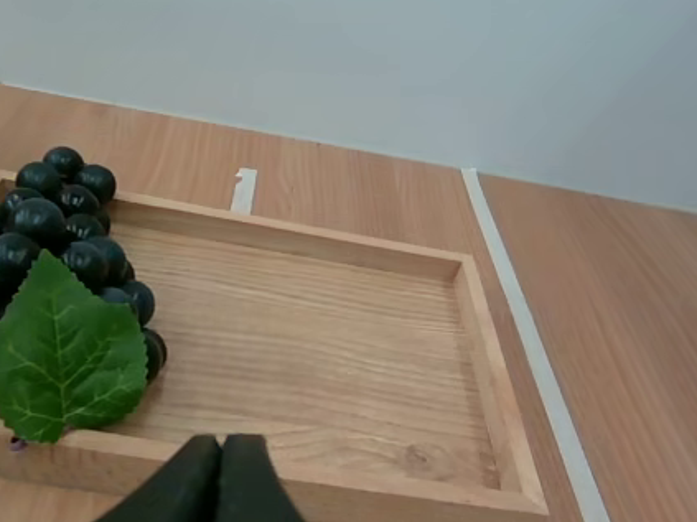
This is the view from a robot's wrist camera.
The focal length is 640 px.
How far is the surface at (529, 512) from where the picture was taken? 0.232 metres
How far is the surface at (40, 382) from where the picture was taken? 0.199 metres
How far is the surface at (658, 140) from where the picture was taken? 0.496 metres
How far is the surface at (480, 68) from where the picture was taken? 0.456 metres
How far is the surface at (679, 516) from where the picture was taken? 0.279 metres
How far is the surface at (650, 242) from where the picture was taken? 0.475 metres
